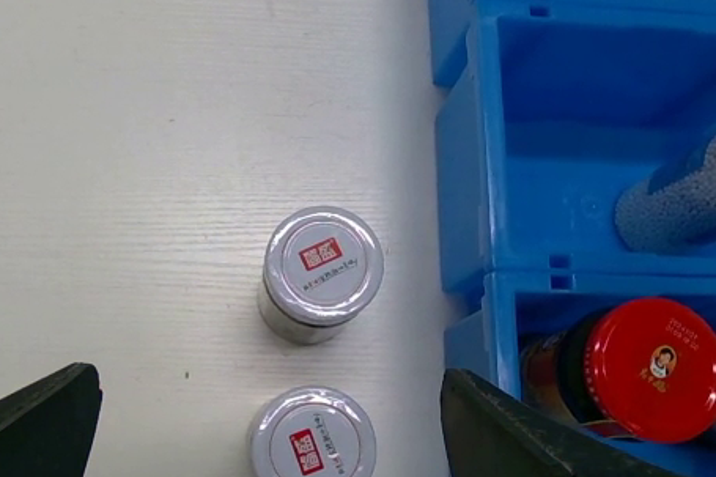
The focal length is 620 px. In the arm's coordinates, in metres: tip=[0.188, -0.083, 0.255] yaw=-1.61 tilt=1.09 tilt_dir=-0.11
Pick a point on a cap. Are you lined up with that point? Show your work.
Cap: at (655, 361)
Spot straight below the gripper: (232, 417)
Error right in the image ≈ 0.184 m
Error up in the image ≈ 0.021 m
Image right, in the arm's axes = (cos(yaw), sin(yaw)) = (cos(-1.61), sin(-1.61)) = (-0.039, -0.999)
Image up, in the arm's axes = (-sin(yaw), cos(yaw)) = (0.999, -0.039)
Move = error right × image right + error up × image up = 0.184 × (-0.039, -0.999) + 0.021 × (0.999, -0.039) = (0.014, -0.185) m
Goal = tip + move = (0.188, -0.083) + (0.014, -0.185) = (0.202, -0.268) m
Length of the move = √(0.014² + (-0.185)²) = 0.186 m
Lined up (within 0.02 m)? 0.186 ≥ 0.02, so no
